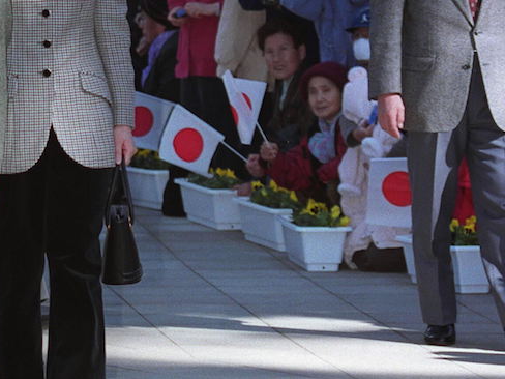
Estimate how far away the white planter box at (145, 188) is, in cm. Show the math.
Opposite edges: (148, 169), (148, 209)
Physical size ~ 26.4 cm
Size in pixels = 209 - 169 = 40 px
Focal length ~ 3750 px
Distance from the camera = focal length * physical size / size in pixels = 3750 * 26.4 / 40 = 2475.0 cm
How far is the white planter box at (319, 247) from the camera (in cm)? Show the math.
Opposite edges: (282, 230), (349, 230)
Physical size ~ 34.1 cm
Size in pixels = 349 - 282 = 67 px
Distance from the camera = focal length * physical size / size in pixels = 3750 * 34.1 / 67 = 1908.6 cm
